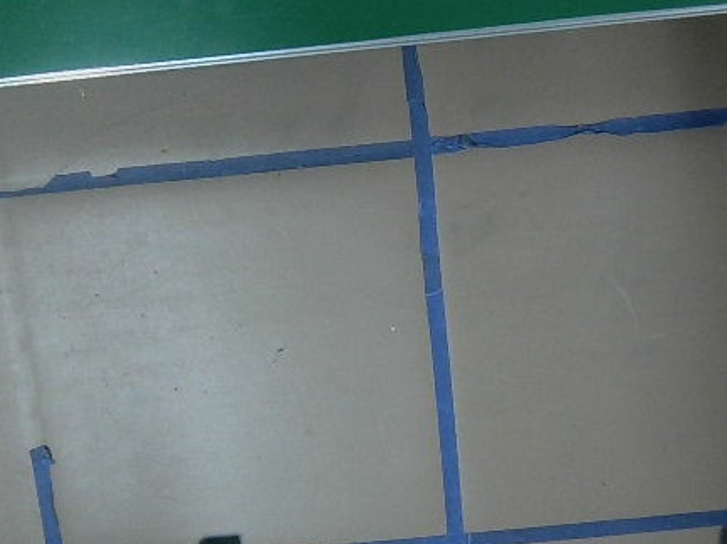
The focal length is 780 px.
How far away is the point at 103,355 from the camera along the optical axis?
473 mm

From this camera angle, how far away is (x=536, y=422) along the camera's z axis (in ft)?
1.511

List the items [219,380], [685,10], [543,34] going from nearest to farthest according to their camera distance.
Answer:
[685,10] < [543,34] < [219,380]

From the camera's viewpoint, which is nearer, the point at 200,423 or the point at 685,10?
the point at 685,10

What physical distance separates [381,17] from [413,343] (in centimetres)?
18.9

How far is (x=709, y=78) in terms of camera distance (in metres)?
0.424

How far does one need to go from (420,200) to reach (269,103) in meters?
0.102

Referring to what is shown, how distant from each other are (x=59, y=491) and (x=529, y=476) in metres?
0.286

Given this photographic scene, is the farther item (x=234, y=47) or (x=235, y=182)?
(x=235, y=182)

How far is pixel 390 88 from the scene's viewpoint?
0.439 meters

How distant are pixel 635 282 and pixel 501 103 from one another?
0.131 m

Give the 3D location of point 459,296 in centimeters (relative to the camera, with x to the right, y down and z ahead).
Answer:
(5.6, 1.4, 45.3)

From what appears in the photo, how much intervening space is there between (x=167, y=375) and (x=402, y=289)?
14.9 cm

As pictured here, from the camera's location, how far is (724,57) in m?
0.422

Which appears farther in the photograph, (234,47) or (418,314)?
(418,314)

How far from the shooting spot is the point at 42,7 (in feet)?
1.235

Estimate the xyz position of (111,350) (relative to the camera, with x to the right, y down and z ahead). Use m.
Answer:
(-0.148, 0.046, 0.473)

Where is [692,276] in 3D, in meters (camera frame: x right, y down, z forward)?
(0.192, 0.002, 0.441)

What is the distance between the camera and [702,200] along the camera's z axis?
43.5 centimetres

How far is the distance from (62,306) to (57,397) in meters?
0.056

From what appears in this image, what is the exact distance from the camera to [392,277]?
45.4 centimetres

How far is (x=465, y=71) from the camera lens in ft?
1.424

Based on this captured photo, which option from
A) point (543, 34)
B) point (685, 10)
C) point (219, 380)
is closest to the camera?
point (685, 10)
